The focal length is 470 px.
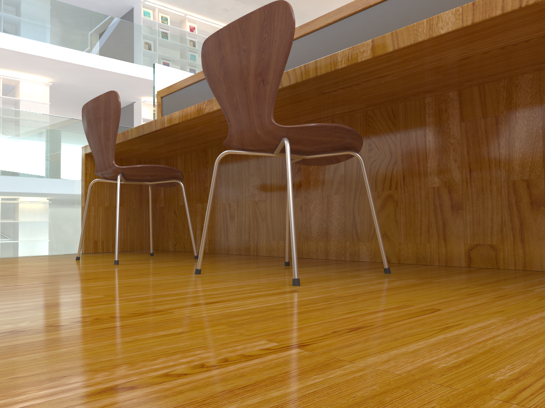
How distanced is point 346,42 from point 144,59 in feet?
23.6

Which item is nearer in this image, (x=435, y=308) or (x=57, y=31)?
(x=435, y=308)

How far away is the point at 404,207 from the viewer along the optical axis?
163 cm

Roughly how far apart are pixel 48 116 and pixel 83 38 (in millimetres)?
5825

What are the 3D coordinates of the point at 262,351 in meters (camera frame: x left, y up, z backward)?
(0.01, -0.16, -0.51)

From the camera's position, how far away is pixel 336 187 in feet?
6.10

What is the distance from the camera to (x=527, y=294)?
0.89 m

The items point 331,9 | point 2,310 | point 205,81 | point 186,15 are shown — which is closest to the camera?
point 2,310

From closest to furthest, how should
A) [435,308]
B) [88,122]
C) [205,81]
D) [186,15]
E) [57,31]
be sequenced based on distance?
[435,308], [88,122], [205,81], [57,31], [186,15]

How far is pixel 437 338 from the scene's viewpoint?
559 millimetres

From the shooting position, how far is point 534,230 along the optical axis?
4.33 feet

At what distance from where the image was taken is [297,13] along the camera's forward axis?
9.80 meters

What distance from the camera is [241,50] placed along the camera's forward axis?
1239 mm

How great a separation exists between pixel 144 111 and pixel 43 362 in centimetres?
988

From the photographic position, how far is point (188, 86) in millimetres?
2777

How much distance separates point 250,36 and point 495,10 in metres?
0.57

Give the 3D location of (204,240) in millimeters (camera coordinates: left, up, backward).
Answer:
(199, -107, -1372)

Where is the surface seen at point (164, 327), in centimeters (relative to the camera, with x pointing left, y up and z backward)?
(15, -17, -64)

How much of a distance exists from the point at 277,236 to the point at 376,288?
3.70 ft

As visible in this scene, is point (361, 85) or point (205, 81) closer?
point (361, 85)

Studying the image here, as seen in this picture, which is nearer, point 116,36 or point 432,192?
point 432,192

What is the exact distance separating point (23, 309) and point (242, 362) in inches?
20.3

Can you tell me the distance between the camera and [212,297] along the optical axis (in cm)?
91
